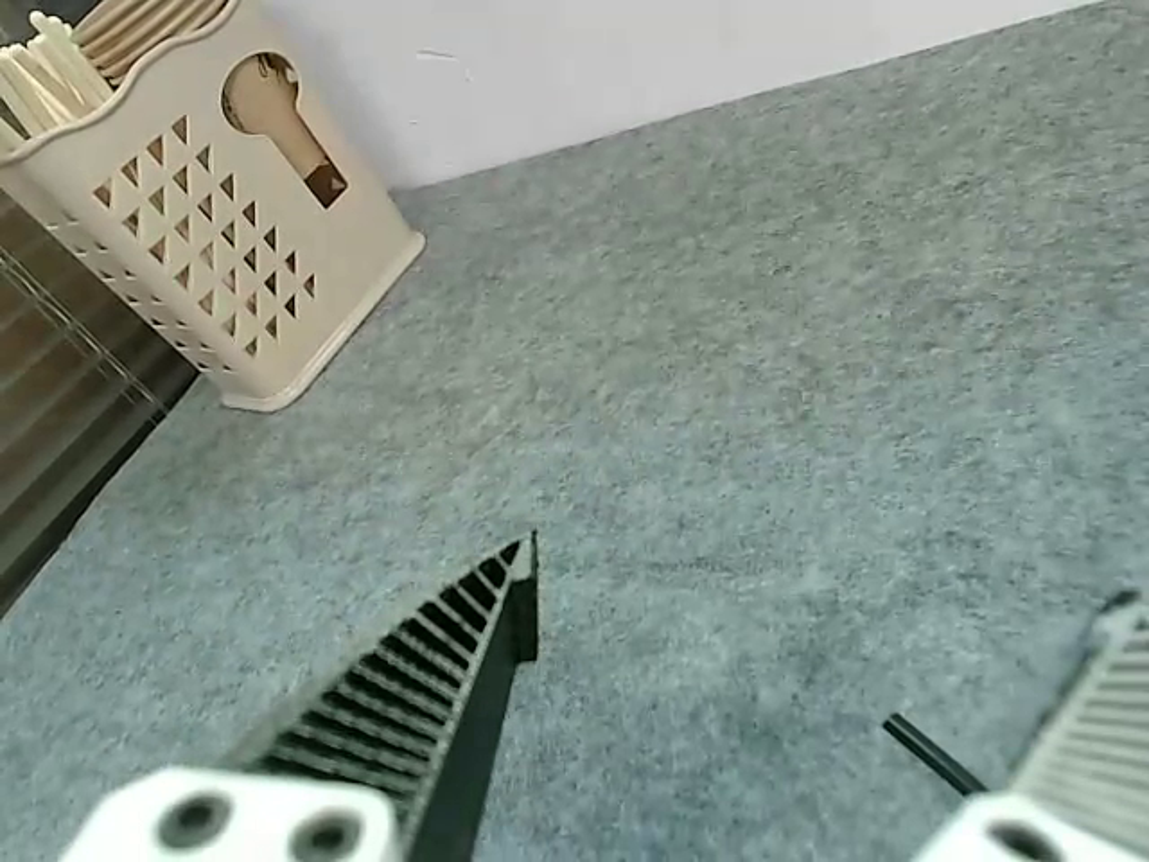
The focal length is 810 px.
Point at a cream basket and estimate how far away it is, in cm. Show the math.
Pixel: (218, 216)
Edges: (123, 298), (344, 138)
Size in pixels = √((344 − 123)² + (298 − 138)²) = 273 px
Real size ≈ 13.6 cm
Depth = focal length × real size / size in pixels = 810 × 13.6 / 273 = 40.4 cm
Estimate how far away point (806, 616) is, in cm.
20.6
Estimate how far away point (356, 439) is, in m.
0.360
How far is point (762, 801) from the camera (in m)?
0.181
